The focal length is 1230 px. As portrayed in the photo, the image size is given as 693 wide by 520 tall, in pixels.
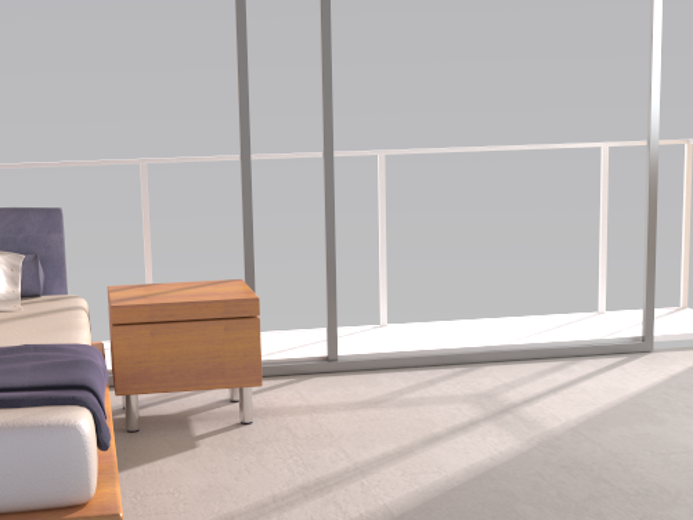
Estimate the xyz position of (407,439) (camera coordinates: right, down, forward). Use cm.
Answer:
(25, 74, 504)

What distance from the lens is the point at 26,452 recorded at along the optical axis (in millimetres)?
3234

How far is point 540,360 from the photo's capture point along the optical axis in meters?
6.48

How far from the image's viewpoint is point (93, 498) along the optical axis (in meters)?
3.39

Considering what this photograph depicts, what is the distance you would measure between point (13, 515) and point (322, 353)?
322 cm

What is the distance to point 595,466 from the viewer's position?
4.64m

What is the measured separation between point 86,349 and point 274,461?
1.01 m

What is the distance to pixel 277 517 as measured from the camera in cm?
412

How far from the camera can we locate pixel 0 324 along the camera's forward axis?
15.3 ft

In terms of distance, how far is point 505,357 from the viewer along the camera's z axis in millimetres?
6447

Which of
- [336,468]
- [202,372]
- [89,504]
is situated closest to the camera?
[89,504]

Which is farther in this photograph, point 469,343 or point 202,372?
point 469,343

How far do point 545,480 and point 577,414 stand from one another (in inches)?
38.0

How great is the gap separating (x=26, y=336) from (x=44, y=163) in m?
2.34

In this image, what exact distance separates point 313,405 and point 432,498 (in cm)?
140

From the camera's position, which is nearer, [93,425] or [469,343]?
[93,425]

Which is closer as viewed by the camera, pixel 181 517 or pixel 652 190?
pixel 181 517

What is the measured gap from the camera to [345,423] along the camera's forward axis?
17.4 feet

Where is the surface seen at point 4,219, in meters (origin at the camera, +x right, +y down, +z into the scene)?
(-1.52, -0.18, 5.40)

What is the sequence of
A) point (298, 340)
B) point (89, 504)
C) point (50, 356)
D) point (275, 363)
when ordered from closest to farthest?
point (89, 504)
point (50, 356)
point (275, 363)
point (298, 340)

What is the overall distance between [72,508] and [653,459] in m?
2.38

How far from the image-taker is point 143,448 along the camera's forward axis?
4958mm

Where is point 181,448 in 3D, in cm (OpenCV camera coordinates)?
(-67, 77, 495)
